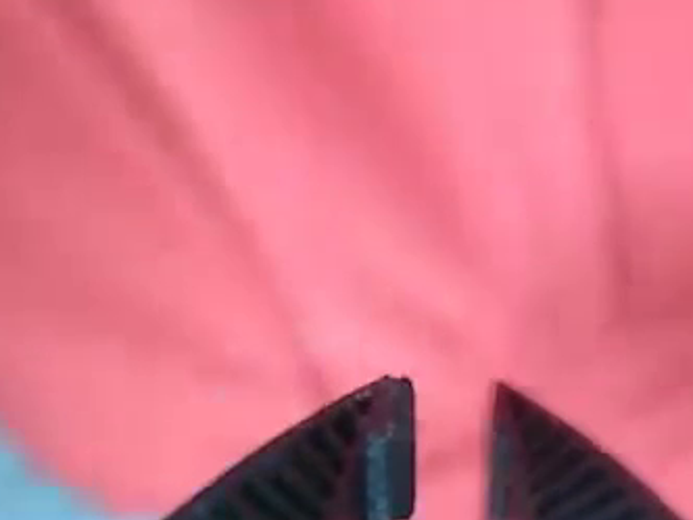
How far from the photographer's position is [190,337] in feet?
0.583

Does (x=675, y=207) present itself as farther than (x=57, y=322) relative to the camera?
No

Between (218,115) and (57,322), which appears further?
(57,322)

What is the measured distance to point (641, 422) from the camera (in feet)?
0.568

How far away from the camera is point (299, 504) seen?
4.20 inches

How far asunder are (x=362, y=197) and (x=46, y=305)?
0.062 m

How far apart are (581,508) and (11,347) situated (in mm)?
120

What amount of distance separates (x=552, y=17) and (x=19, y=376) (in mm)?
119

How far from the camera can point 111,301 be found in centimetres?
17.6

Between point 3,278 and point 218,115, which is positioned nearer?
point 218,115

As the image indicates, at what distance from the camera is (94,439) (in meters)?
0.194

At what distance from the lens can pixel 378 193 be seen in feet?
0.522

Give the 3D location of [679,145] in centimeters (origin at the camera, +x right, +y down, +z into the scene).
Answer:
(5.3, -1.9, 14.6)

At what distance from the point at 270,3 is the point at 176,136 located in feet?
0.091

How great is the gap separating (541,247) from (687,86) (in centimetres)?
3.6

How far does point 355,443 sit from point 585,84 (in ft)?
0.221

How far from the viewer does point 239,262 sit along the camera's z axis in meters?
0.169

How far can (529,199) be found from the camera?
155 mm

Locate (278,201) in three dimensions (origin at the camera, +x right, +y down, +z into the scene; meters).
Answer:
(-0.011, -0.010, 0.162)

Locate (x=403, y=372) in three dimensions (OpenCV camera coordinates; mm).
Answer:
(11, 21, 175)

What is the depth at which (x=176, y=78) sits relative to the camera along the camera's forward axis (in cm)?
15.4
